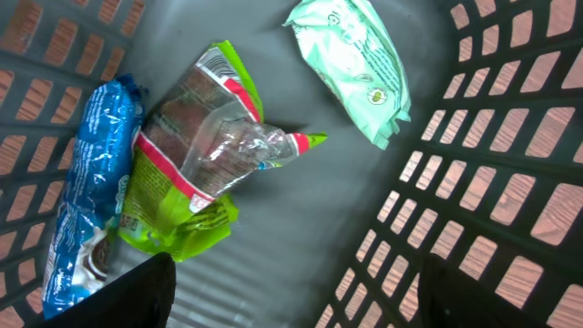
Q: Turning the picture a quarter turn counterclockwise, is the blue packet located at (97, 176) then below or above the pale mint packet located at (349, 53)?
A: below
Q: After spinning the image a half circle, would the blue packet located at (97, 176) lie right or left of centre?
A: right
